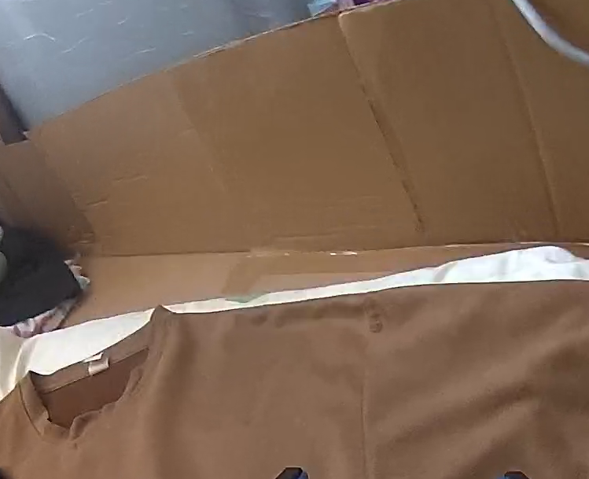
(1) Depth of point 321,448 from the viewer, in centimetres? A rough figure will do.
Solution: 35 cm.
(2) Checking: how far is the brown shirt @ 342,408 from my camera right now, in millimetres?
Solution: 364 mm.
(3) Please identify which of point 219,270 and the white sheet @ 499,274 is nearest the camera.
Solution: The white sheet @ 499,274.
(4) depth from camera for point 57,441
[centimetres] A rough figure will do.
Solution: 48 cm.
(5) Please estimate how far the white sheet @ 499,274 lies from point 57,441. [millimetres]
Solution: 405 mm.
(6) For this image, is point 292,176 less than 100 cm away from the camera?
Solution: Yes.
